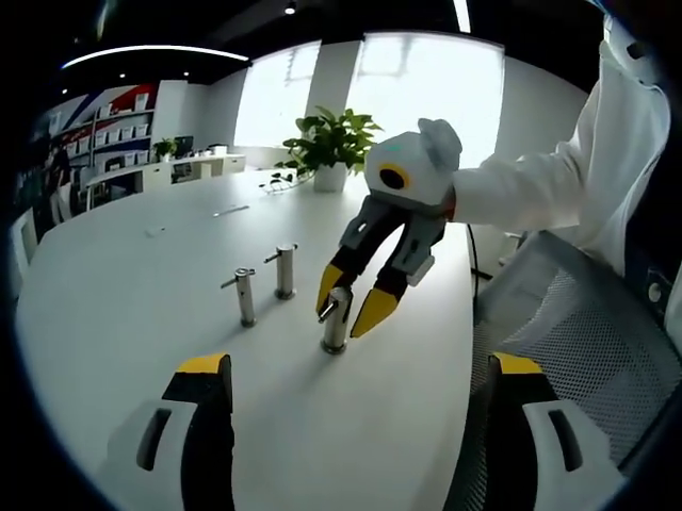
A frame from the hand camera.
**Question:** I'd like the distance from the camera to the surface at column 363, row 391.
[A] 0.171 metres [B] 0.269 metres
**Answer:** [A] 0.171 metres

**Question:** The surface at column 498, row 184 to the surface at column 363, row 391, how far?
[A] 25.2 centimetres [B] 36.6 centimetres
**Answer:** [A] 25.2 centimetres

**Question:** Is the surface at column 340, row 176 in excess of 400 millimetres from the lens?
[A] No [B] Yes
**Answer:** [B] Yes

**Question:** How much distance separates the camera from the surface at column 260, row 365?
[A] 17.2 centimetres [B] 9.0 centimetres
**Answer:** [A] 17.2 centimetres

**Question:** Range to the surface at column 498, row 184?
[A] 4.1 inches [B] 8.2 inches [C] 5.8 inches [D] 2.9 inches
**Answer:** [B] 8.2 inches

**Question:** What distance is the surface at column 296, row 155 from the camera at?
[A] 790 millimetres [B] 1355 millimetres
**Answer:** [A] 790 millimetres

